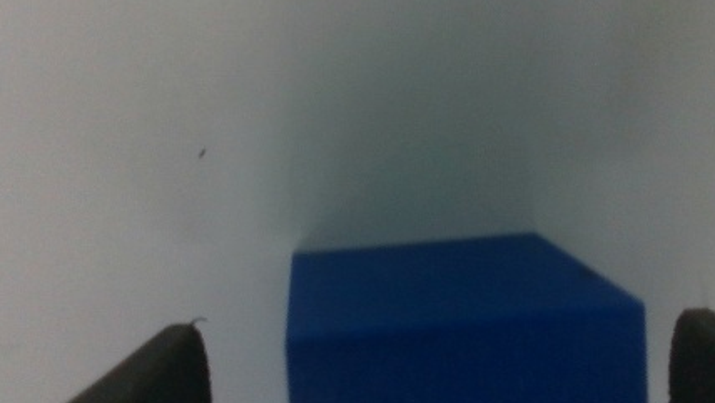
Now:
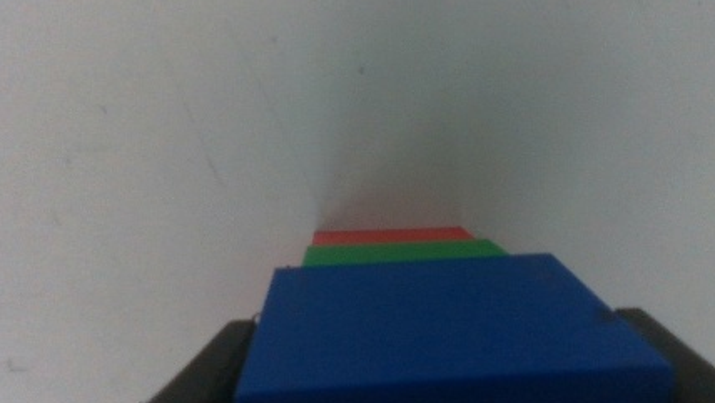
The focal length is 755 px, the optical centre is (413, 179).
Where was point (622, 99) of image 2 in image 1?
out of view
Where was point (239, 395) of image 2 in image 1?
on the gripper
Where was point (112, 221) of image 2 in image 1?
out of view
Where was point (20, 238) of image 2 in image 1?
out of view
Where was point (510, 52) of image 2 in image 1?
out of view
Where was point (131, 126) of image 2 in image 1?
out of view
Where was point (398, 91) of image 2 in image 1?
out of view
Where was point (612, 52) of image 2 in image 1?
out of view
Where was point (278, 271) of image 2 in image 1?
moved
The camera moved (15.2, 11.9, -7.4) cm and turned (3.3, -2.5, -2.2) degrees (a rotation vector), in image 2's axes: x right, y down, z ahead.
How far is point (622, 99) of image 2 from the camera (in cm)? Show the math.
Match in image 1: out of view, so can't triangulate
Depth by eye ≈ 26.0 cm
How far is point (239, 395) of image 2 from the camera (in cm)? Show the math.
Match in image 1: it moves with the camera, so can't triangulate
Depth by eye ≈ 10.0 cm
